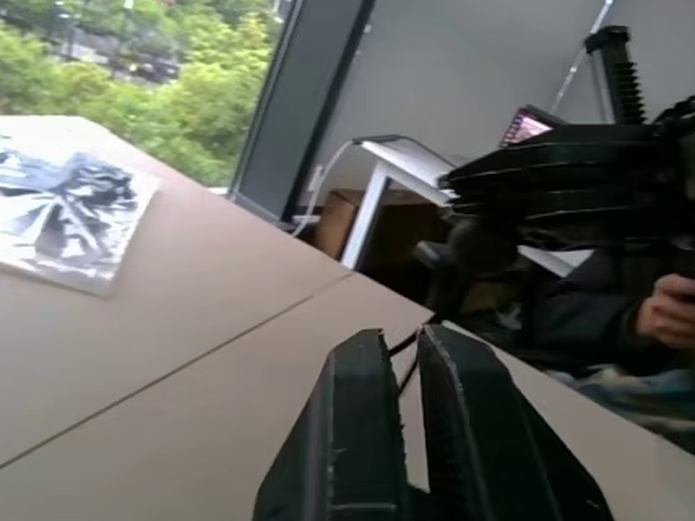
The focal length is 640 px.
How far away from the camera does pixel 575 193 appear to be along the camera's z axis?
0.190 m

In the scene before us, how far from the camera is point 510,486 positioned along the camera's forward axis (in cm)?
6.2

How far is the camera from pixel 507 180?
0.191 m

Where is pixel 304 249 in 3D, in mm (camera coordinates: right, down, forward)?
(-45, -11, 680)

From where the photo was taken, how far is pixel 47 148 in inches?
24.30

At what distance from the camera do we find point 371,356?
8.2 centimetres

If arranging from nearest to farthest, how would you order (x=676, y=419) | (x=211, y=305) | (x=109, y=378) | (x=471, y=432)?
(x=471, y=432) → (x=109, y=378) → (x=211, y=305) → (x=676, y=419)

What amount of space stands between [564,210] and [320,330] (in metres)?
0.346

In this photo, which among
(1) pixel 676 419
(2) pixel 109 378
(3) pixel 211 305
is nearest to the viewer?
(2) pixel 109 378

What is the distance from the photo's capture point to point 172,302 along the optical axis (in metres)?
0.466

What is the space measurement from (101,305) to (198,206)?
10.11 inches

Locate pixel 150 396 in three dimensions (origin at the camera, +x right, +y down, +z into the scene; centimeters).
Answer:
(-11.2, 7.8, 35.9)

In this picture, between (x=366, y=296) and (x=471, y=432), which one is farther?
(x=366, y=296)

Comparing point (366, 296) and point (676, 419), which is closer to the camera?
point (366, 296)

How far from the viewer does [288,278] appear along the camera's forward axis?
1.944ft

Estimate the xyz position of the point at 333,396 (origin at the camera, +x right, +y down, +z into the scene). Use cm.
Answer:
(-0.2, 1.6, 7.3)

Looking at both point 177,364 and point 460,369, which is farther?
point 177,364

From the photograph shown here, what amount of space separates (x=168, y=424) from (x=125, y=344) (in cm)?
7.6

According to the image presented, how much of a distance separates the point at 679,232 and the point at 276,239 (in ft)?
1.658

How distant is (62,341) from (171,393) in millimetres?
72

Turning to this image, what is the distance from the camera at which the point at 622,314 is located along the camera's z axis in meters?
0.902

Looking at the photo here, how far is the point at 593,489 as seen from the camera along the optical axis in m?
0.065

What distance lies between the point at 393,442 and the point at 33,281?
0.411m
